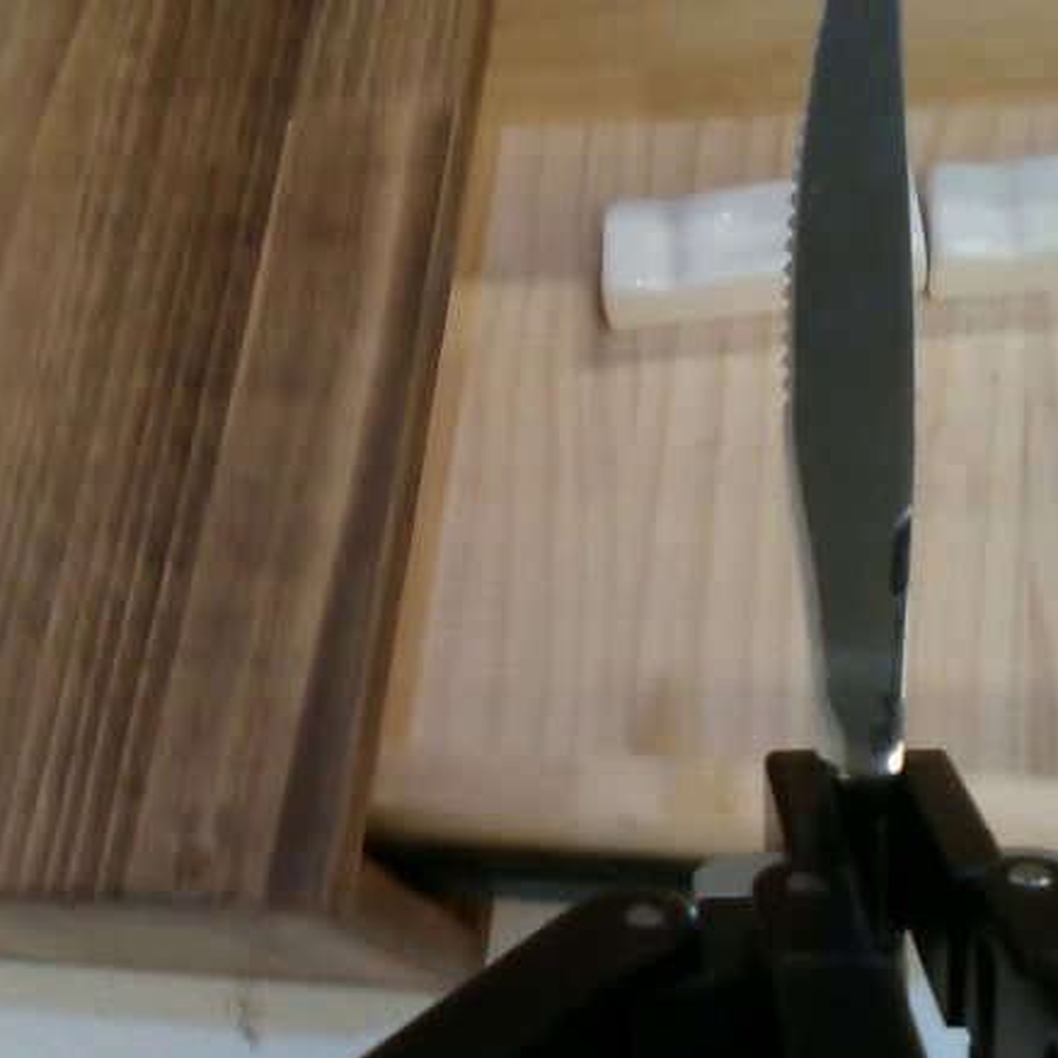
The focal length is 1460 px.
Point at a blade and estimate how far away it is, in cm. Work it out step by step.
Location: (853, 328)
Edges: (792, 387), (911, 387)
Apparent size = 911 - 792 = 119 px
Physical size ≈ 1.2 cm
Depth = focal length · physical size / apparent size = 1460 · 1.2 / 119 = 14.7 cm
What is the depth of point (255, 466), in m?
0.37
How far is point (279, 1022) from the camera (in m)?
0.45
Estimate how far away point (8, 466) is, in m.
0.39
